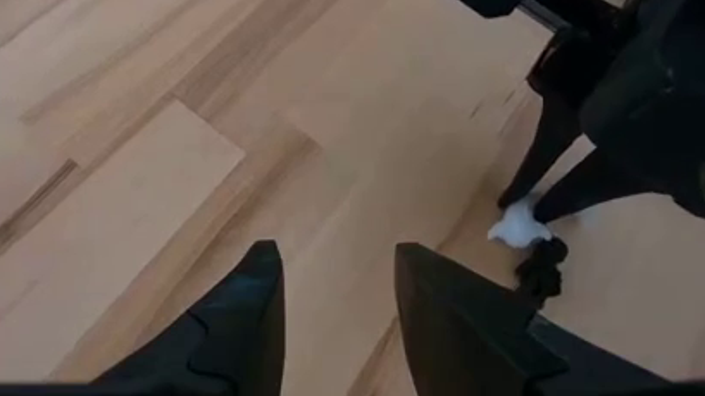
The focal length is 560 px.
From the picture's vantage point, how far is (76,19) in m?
0.244

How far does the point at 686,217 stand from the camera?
0.305 metres

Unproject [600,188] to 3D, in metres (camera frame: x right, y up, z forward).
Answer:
(0.099, 0.004, 0.234)

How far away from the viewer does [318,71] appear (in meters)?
0.272

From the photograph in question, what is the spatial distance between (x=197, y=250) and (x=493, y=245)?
13.5cm

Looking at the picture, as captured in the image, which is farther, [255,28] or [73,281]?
[255,28]

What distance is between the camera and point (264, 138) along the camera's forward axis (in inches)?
9.88

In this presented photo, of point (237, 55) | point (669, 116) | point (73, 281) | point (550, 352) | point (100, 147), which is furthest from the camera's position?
point (237, 55)

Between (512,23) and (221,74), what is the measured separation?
0.169 meters

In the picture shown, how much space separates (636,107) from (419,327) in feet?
0.338

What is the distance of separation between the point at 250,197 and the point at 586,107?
13.4 cm

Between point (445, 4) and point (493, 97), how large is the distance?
0.199 ft

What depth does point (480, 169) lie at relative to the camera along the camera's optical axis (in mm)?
279

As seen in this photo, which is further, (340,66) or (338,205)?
(340,66)

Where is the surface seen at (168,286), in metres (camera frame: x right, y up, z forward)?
(-0.073, -0.035, 0.216)

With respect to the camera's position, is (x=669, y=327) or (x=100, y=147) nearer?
(x=100, y=147)

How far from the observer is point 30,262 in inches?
8.03

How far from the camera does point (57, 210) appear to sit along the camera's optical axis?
8.40 inches

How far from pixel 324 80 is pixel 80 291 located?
14.6 cm

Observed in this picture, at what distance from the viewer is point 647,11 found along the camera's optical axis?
0.182 m

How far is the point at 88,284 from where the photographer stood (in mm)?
208

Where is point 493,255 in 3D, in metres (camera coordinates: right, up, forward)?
(0.064, -0.026, 0.264)

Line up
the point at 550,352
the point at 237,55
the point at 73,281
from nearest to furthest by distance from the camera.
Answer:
the point at 550,352 < the point at 73,281 < the point at 237,55
